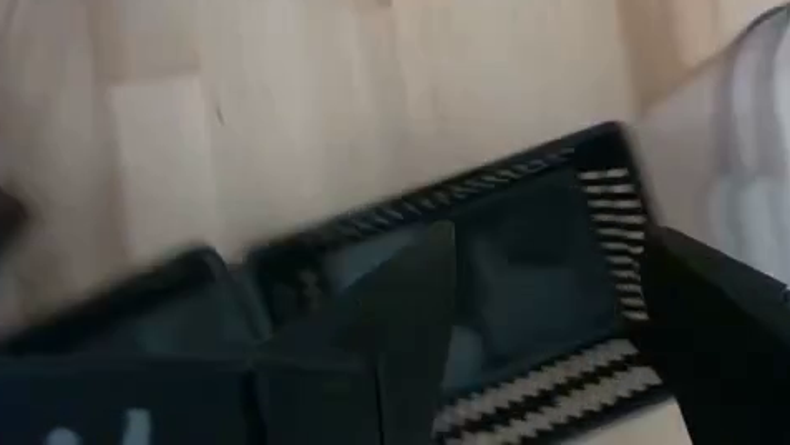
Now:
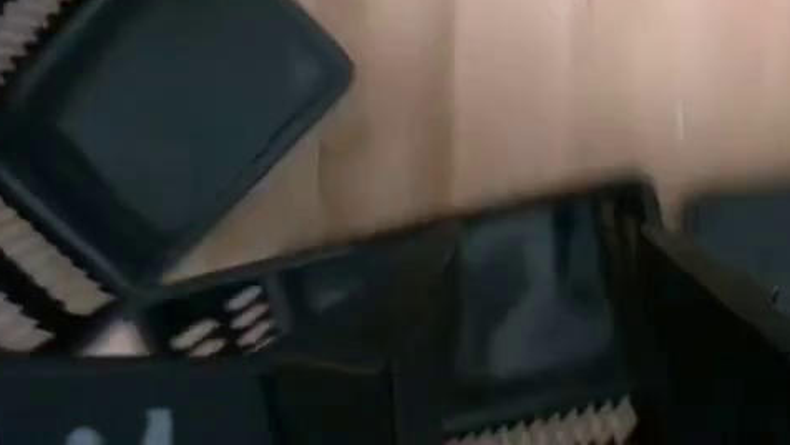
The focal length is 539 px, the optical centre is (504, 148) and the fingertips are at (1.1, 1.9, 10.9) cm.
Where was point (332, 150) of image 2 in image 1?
[29, 282]
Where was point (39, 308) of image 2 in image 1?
out of view
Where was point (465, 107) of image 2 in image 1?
[137, 219]
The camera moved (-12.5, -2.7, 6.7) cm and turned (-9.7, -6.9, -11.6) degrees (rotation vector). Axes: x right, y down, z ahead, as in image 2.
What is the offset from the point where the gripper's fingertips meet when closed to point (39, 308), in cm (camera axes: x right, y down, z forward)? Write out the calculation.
In image 1: out of view, so can't triangulate
Depth ≈ 20.1 cm
Right of the camera ≈ -17.6 cm
Down from the camera ≈ 6.0 cm
From the fingertips = (right, down, depth) - fingertips = (-17.6, 6.0, 20.1) - (1.1, 1.9, 10.9) = (-18.7, 4.1, 9.2) cm
Between the fingers? no
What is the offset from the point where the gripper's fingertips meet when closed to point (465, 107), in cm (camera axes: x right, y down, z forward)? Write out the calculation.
In image 1: (137, 219)
Lens distortion: small
Corrected for the turn = (137, 219) rotated by (9.7, 6.9, 11.6) degrees = (227, 62)
Shift in x = 227 - 465 = -238 px
Pixels from centre = 227 - 504 = -277 px
Depth = (focal length * move right - pixels from centre * move ahead) / shift = (539 * (-12.5) - (-277) * 6.7) / (-238) = (-6737.5 - (-1855.9)) / (-238) = -4881.6 / (-238) = 20.5 cm
Right of the camera = (x - centre x) * depth / focal length = (465 - 504) * 20.5 / 539 = -1.5 cm
Down from the camera = (y - centre y) * depth / focal length = (107 - 148) * 20.5 / 539 = -1.6 cm
From the fingertips = (right, down, depth) - fingertips = (-1.5, -1.6, 20.5) - (1.1, 1.9, 10.9) = (-2.6, -3.5, 9.6) cm
Between the fingers? no
